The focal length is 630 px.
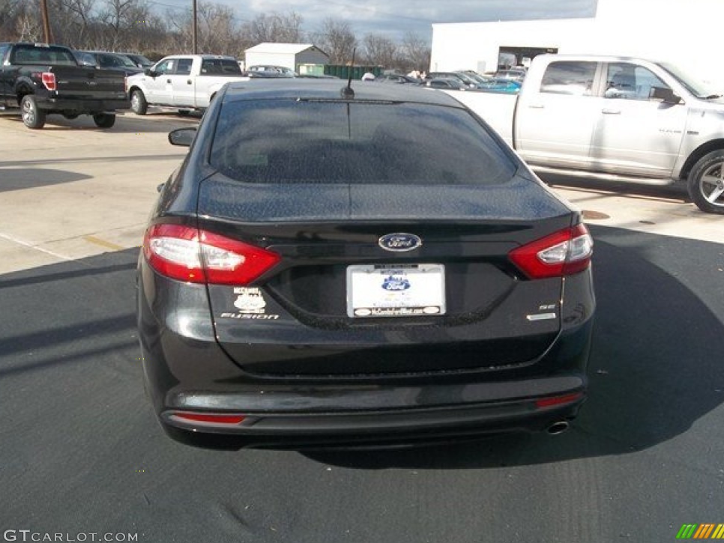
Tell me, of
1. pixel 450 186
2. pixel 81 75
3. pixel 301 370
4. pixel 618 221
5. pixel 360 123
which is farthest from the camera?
pixel 81 75

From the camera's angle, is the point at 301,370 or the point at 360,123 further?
the point at 360,123

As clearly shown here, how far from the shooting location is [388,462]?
9.24 feet

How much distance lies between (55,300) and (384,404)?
3.21 m

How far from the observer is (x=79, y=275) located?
5019 millimetres

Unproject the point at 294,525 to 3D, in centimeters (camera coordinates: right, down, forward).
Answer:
(-26, 98, 245)

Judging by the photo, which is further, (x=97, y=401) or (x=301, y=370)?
(x=97, y=401)

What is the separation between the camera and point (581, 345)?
2406 mm

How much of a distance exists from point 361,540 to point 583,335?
3.74 feet

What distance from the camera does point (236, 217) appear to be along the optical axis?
218 cm

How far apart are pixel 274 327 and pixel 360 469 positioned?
96 centimetres

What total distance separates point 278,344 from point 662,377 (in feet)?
8.23

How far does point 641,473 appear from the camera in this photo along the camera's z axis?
9.07 ft

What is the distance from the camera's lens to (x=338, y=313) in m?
2.19

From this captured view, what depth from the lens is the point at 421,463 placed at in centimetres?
281

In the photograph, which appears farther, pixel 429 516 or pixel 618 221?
pixel 618 221

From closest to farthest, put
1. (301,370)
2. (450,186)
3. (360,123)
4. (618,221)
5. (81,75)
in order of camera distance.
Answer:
(301,370) < (450,186) < (360,123) < (618,221) < (81,75)

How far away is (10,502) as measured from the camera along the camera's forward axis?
8.27 ft

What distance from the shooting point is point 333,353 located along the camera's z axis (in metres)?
2.17

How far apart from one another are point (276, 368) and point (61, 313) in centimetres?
271

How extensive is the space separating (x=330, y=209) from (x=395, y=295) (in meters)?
0.38

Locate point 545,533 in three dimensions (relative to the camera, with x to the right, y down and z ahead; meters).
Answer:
(0.70, 1.00, 2.41)

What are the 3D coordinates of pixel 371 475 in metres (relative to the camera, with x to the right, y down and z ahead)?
(0.04, 0.88, 2.73)
